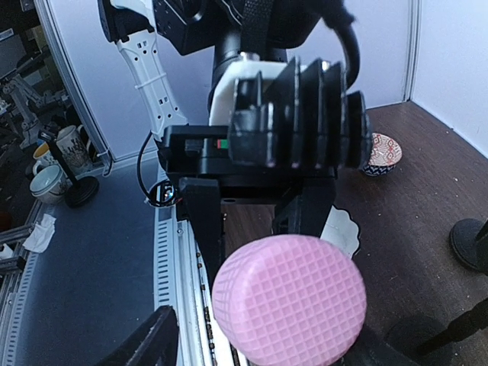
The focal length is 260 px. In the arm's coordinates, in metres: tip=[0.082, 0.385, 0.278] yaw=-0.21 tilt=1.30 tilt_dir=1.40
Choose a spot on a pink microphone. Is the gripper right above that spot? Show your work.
Pink microphone: pixel (288, 295)
Spot straight below the gripper: (252, 319)
Gap right in the image ≈ 0.014 m
Gap up in the image ≈ -0.010 m (measured in the arm's xy plane; from this camera angle, the point appears above the landing spot)
Image right, in the arm's axes = (cos(yaw), sin(yaw)) = (cos(-0.21), sin(-0.21)) = (0.978, -0.208)
Image up, in the arm's axes = (-sin(yaw), cos(yaw)) = (0.208, 0.978)
Move = gap right × image right + gap up × image up = 0.014 × (0.978, -0.208) + (-0.010) × (0.208, 0.978) = (0.012, -0.013) m
Target = tip + move = (0.082, 0.385) + (0.012, -0.013) = (0.094, 0.372) m
Distance to move = √(0.012² + (-0.013)²) = 0.018 m
Lined up (within 0.02 m)? 0.018 < 0.02, so yes
